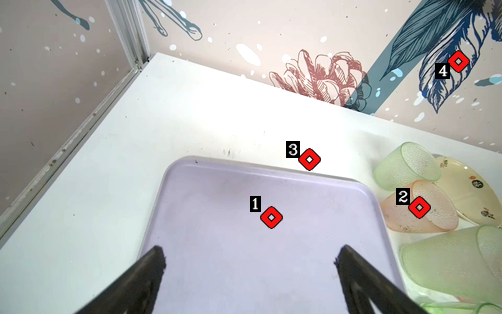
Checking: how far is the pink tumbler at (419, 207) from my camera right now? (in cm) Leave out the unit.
25.7

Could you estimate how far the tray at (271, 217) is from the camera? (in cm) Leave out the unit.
28.8

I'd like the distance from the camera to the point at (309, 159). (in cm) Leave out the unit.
36.3

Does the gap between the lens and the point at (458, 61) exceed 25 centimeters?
yes

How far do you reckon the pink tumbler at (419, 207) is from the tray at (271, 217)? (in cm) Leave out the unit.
21.5

